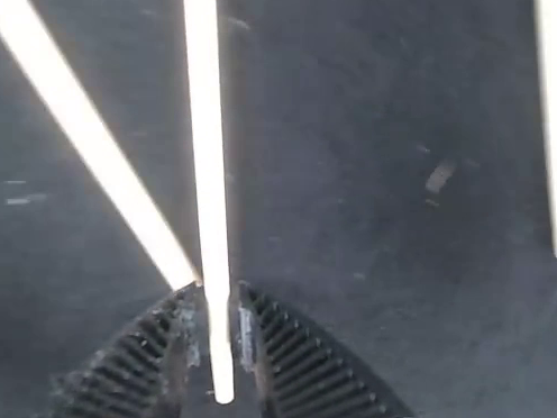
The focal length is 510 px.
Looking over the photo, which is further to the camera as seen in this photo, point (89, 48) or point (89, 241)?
point (89, 241)

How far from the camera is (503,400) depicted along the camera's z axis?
19.0cm

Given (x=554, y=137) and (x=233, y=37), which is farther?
(x=554, y=137)

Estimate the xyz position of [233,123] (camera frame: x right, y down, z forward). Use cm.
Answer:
(-1.1, -2.0, 11.8)

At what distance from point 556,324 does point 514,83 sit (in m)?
0.091

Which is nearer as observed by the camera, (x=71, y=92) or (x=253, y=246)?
(x=71, y=92)

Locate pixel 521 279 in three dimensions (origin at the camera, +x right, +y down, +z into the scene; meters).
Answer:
(0.076, 0.022, 0.163)

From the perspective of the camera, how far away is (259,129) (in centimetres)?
12.0

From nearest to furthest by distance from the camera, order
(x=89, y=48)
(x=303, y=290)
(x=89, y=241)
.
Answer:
1. (x=89, y=48)
2. (x=89, y=241)
3. (x=303, y=290)

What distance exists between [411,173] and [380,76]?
1.12 inches

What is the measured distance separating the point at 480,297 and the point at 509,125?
57mm

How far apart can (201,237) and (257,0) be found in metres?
0.059

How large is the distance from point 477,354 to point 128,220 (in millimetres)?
125

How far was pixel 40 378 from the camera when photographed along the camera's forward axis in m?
0.143

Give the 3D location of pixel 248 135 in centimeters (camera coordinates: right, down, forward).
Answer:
(-0.7, -1.7, 12.1)

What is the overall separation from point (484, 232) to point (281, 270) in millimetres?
60

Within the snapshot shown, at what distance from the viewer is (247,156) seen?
4.85 inches

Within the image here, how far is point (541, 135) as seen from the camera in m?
0.138

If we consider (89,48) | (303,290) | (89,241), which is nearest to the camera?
(89,48)

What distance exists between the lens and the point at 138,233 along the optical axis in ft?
0.417

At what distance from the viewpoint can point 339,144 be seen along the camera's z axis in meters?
0.127

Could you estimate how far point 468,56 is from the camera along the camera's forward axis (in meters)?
0.123

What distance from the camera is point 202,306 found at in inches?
4.97
